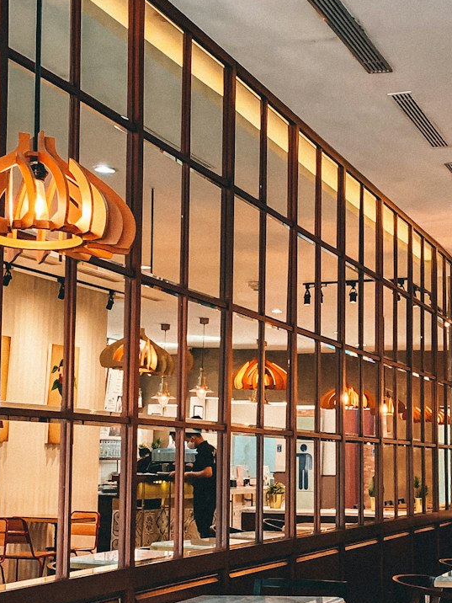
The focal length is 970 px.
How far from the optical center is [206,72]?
4795 mm

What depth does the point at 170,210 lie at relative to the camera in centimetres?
426

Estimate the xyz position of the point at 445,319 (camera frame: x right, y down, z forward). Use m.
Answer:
(2.05, 0.17, 8.99)

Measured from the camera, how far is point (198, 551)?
4.21 metres

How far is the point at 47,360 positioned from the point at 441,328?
6.11 m

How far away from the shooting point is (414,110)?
5624 millimetres

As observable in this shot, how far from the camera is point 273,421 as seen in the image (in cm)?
507

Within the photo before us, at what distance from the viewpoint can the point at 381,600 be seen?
6.59 m

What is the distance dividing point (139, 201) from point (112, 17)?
0.92m

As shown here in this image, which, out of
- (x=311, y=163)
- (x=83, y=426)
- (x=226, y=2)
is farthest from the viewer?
(x=311, y=163)

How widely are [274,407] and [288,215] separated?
112cm

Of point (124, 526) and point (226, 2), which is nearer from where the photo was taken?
point (124, 526)

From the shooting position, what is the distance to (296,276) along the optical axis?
556 centimetres

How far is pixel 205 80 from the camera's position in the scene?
189 inches

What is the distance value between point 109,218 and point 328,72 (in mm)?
2709

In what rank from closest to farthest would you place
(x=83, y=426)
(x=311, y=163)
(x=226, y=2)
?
1. (x=83, y=426)
2. (x=226, y=2)
3. (x=311, y=163)

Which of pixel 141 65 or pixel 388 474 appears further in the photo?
pixel 388 474

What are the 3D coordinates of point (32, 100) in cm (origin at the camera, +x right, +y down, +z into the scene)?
(-77, -79, 398)

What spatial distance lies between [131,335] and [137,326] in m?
0.05

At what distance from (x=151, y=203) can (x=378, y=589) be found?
3761 millimetres

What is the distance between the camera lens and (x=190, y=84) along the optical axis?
444cm

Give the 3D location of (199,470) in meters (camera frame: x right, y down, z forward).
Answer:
(-0.12, 0.75, 4.27)

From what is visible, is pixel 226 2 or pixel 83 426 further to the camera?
pixel 226 2
